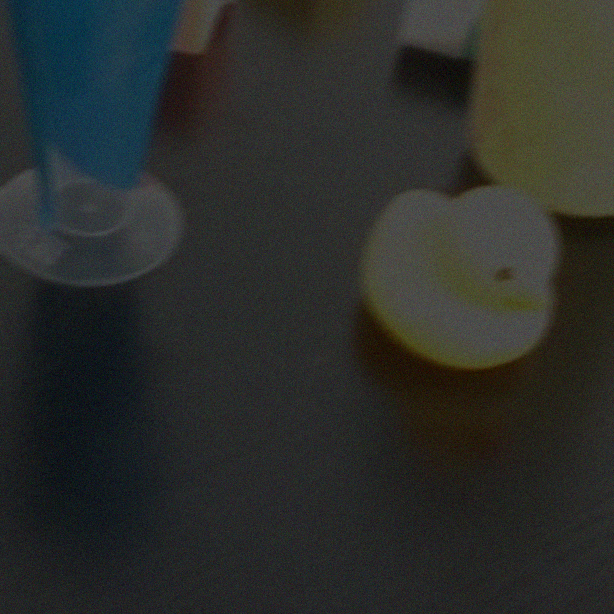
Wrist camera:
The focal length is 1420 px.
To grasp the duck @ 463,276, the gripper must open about 1.9 inches.
